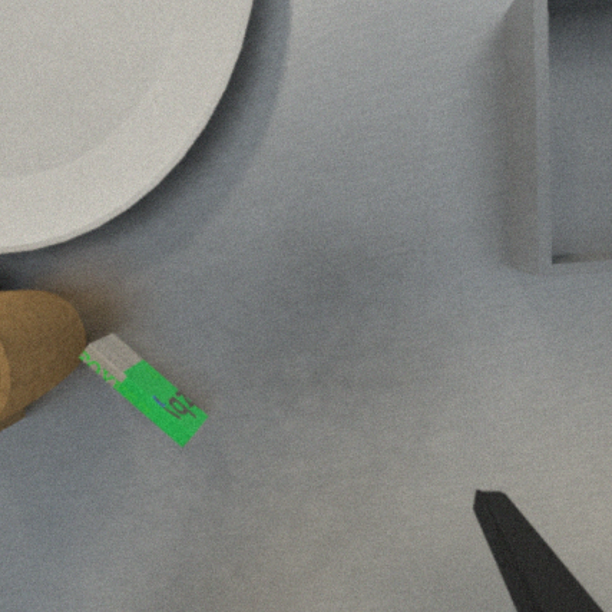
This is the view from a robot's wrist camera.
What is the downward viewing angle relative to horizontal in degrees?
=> Roughly 80 degrees.
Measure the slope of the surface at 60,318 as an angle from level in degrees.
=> Roughly 85 degrees.
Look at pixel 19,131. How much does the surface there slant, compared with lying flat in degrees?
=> Roughly 0 degrees.
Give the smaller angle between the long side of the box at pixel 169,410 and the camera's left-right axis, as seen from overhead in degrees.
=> Roughly 41 degrees.
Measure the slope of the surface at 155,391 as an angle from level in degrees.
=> Roughly 89 degrees.
